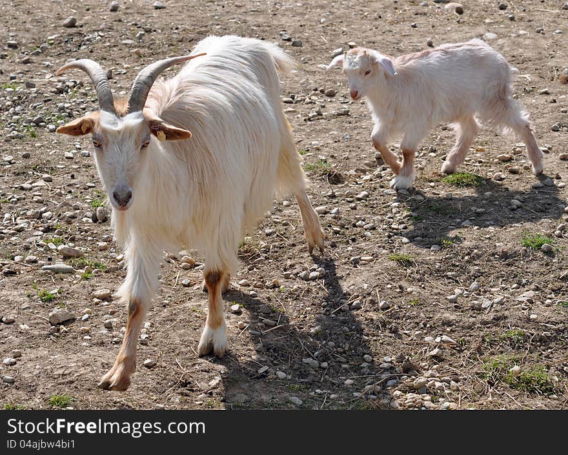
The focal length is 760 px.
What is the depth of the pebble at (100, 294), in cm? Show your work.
Edges: (91, 296), (111, 292)
Actual size ≈ 15.0 cm
Apparent size = √((111 - 91)² + (296 - 292)²) = 20 px
Depth = focal length · actual size / apparent size = 760 · 15.0 / 20 = 570.0 cm
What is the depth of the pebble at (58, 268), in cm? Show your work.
Edges: (41, 268), (74, 269)
Actual size ≈ 25.9 cm
Apparent size = √((74 - 41)² + (269 - 268)²) = 33 px
Depth = focal length · actual size / apparent size = 760 · 25.9 / 33 = 596.5 cm
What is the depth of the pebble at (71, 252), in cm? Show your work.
Edges: (57, 249), (84, 255)
Actual size ≈ 22.5 cm
Apparent size = √((84 - 57)² + (255 - 249)²) = 28 px
Depth = focal length · actual size / apparent size = 760 · 22.5 / 28 = 610.7 cm
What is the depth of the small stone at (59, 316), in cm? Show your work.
Edges: (47, 319), (74, 313)
Actual size ≈ 19.6 cm
Apparent size = √((74 - 47)² + (319 - 313)²) = 28 px
Depth = focal length · actual size / apparent size = 760 · 19.6 / 28 = 532.0 cm
